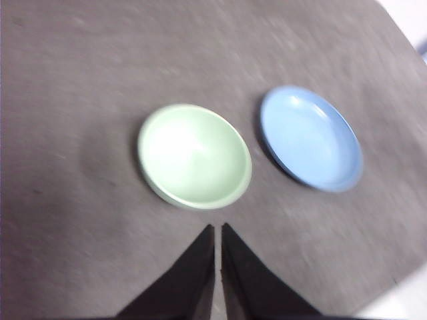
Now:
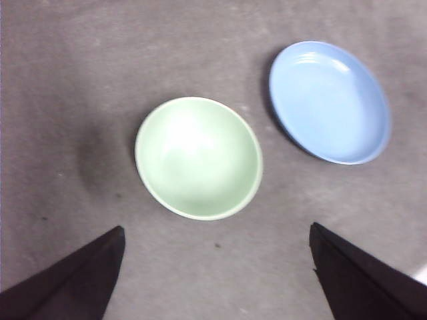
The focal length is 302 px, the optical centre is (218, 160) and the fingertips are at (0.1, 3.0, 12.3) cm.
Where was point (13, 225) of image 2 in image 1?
[7, 193]
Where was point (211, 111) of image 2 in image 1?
[210, 121]
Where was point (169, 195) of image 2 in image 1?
[164, 181]
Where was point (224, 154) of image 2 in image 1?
[216, 161]
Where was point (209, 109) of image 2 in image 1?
[209, 119]
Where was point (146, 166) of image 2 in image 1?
[146, 156]
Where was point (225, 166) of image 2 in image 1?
[217, 169]
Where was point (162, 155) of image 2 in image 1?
[164, 149]
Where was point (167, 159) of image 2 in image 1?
[168, 154]
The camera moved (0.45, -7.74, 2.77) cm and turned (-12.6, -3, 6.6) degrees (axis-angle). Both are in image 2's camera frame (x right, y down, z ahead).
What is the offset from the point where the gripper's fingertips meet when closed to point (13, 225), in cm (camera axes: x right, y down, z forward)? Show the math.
Same point in image 1: (7, 193)
Lens distortion: small
Without the rotation = (7, 193) rotated by (12.6, 3, -6.6) degrees = (32, 149)
Shift in y = 149 - 225 = -76 px
Pixels from centre = 149 - 160 = -11 px
Depth = (focal length * move down - pixels from centre * move ahead) / shift = (302 * (-7.74) - (-11) * 2.77) / (-76) = (-2337.48 - (-30.47)) / (-76) = -2307.01 / (-76) = 30.4 cm
Right of the camera = (x - centre x) * depth / focal length = (13 - 218) * 30.4 / 302 = -20.6 cm
Down from the camera = (y - centre y) * depth / focal length = (225 - 160) * 30.4 / 302 = 6.5 cm
From the fingertips = (right, down, depth) - fingertips = (-20.6, 6.5, 30.4) - (0.1, 3.0, 12.3) = (-20.7, 3.5, 18.1) cm
Would closing now pinch that exact spot? no
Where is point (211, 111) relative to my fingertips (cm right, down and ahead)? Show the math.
Same point in image 1: (210, 121)
Lens distortion: small
Without the rotation = (210, 121) rotated by (12.6, 3, -6.6) degrees = (217, 51)
Shift in y = 51 - 111 = -60 px
Pixels from centre = 51 - 160 = -109 px
Depth = (focal length * move down - pixels from centre * move ahead) / shift = (302 * (-7.74) - (-109) * 2.77) / (-60) = (-2337.48 - (-301.93)) / (-60) = -2035.55 / (-60) = 33.9 cm
Right of the camera = (x - centre x) * depth / focal length = (211 - 218) * 33.9 / 302 = -0.8 cm
Down from the camera = (y - centre y) * depth / focal length = (111 - 160) * 33.9 / 302 = -5.5 cm
From the fingertips = (right, down, depth) - fingertips = (-0.8, -5.5, 33.9) - (0.1, 3.0, 12.3) = (-0.9, -8.5, 21.6) cm
Would closing now pinch that exact spot? no
